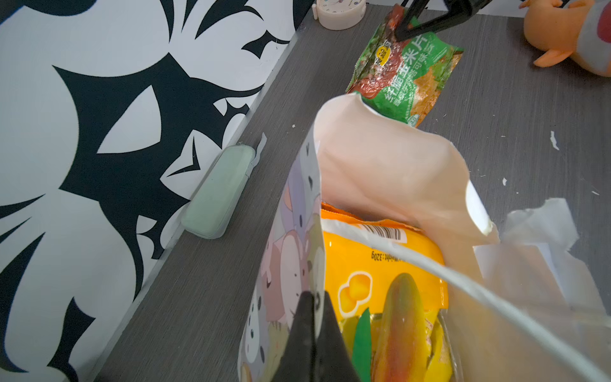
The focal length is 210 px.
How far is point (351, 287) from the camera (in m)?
0.18
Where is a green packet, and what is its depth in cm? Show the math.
Pixel: (402, 70)
Edge pixels: (367, 45), (440, 91)
Size in pixels = √((440 − 367)² + (91 − 45)²) = 86 px
Actual size ≈ 12.2 cm
Depth = focal length × actual size / size in pixels = 210 × 12.2 / 86 = 29.8 cm
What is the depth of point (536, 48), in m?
0.42
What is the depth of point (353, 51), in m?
0.51
